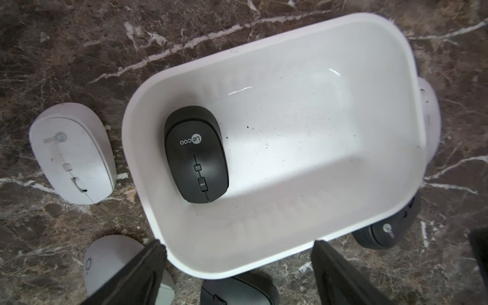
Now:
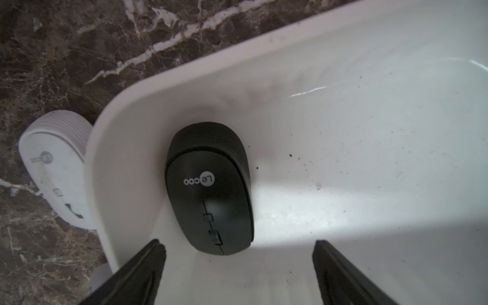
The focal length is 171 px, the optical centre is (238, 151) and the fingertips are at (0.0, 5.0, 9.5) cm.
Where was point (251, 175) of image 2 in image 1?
[224, 142]
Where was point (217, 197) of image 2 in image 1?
[204, 151]
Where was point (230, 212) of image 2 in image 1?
[213, 163]
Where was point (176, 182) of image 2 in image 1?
[174, 144]
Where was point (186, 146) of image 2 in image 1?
[180, 118]
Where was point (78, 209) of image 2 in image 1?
[84, 182]
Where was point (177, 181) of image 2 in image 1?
[174, 143]
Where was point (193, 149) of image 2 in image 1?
[186, 120]
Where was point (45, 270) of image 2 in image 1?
[27, 265]
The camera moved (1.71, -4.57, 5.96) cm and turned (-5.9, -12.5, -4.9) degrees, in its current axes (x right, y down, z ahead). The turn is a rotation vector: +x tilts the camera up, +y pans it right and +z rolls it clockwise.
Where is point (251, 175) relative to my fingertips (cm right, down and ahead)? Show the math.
Same point in image 1: (224, 142)
Lens distortion: small
Corrected for the turn = (224, 142) rotated by (5.9, 12.5, 4.9) degrees = (263, 124)
Disparity in y = 124 − 175 = -51 px
Pixels from centre = 124 − 151 = -27 px
Depth = (focal length × move down − pixels from centre × move ahead) ÷ disparity = (171 × (-4.57) − (-27) × 5.96) ÷ (-51) = (-781.47 − (-160.92)) ÷ (-51) = -620.55 ÷ (-51) = 12.2 cm
Right of the camera = (x − centre x) × depth ÷ focal length = (251 − 238) × 12.2 ÷ 171 = 0.9 cm
Down from the camera = (y − centre y) × depth ÷ focal length = (175 − 151) × 12.2 ÷ 171 = 1.7 cm
Offset = (right, down, depth) − fingertips = (0.9, 1.7, 12.2) − (0.0, 5.0, 9.5) = (0.9, -3.3, 2.7) cm
Would the fingertips close on that exact spot? no
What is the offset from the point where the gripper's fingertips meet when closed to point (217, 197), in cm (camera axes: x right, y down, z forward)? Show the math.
Same point in image 1: (204, 151)
Lens distortion: small
Corrected for the turn = (204, 151) rotated by (5.9, 12.5, 4.9) degrees = (243, 132)
Disparity in y = 132 − 197 = -65 px
Pixels from centre = 132 − 151 = -19 px
Depth = (focal length × move down − pixels from centre × move ahead) ÷ disparity = (171 × (-4.57) − (-19) × 5.96) ÷ (-65) = (-781.47 − (-113.24)) ÷ (-65) = -668.23 ÷ (-65) = 10.3 cm
Right of the camera ≈ -1.2 cm
Down from the camera ≈ 2.6 cm
Offset = (right, down, depth) − fingertips = (-1.2, 2.6, 10.3) − (0.0, 5.0, 9.5) = (-1.2, -2.4, 0.8) cm
Would the fingertips close on that exact spot? no
